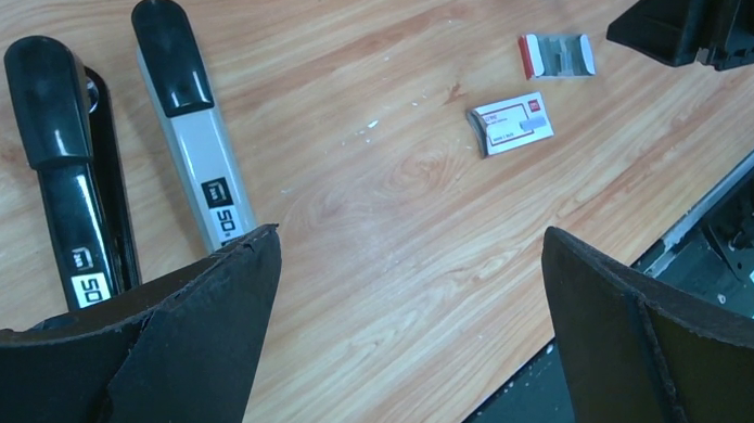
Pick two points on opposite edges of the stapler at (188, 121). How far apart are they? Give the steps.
Real size ≈ 3.2 cm
Opposite edges: (163, 131), (219, 111)
Apparent size = √((219 - 163)² + (131 - 111)²) = 59 px
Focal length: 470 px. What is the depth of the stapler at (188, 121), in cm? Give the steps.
Depth = focal length × real size / apparent size = 470 × 3.2 / 59 = 25.5 cm
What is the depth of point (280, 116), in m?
0.317
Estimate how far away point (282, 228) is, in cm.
30.4
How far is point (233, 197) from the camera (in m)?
0.258
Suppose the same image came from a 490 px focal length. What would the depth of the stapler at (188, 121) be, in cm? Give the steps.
Depth = focal length × real size / apparent size = 490 × 3.2 / 59 = 26.6 cm
